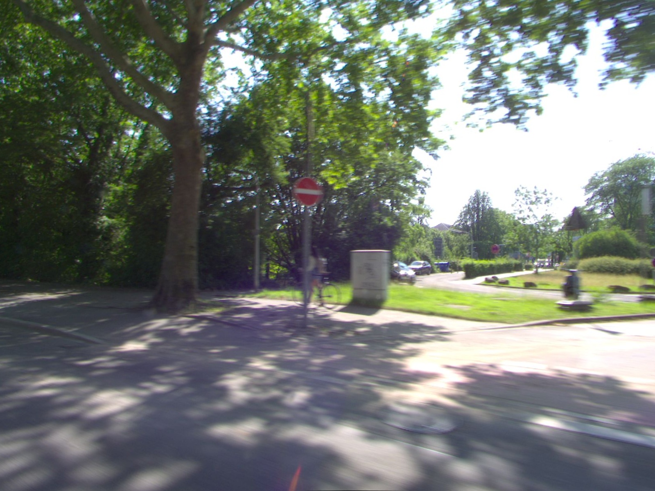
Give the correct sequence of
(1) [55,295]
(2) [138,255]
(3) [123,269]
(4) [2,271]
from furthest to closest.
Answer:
1. (4) [2,271]
2. (3) [123,269]
3. (2) [138,255]
4. (1) [55,295]

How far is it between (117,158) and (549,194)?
37.5 m

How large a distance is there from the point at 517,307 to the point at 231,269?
12.1m

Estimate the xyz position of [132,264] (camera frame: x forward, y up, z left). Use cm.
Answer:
(1778, -81, 832)

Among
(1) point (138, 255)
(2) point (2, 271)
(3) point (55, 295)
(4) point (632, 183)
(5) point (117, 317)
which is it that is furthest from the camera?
(4) point (632, 183)

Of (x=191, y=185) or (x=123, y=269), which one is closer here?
(x=191, y=185)

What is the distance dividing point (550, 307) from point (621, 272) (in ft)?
124

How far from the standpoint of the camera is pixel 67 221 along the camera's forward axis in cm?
2082

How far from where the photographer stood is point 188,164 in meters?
11.2

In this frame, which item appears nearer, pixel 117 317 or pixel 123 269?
pixel 117 317

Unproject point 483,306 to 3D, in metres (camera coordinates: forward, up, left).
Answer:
(10.96, -1.64, -4.37)

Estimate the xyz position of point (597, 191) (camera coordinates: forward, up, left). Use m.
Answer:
(75.43, 10.07, -52.64)

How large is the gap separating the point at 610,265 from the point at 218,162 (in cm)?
4219

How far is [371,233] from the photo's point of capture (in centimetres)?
2254

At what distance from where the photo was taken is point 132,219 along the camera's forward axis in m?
17.4

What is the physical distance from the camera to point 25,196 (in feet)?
87.4

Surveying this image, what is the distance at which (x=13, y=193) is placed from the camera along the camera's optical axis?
25.3m

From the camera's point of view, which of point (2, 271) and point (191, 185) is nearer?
point (191, 185)

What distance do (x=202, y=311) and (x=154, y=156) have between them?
913 cm

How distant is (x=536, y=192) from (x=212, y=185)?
115 ft

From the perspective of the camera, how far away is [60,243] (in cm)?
2273

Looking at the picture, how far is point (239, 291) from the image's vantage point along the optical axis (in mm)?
16643

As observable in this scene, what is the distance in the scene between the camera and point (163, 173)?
663 inches
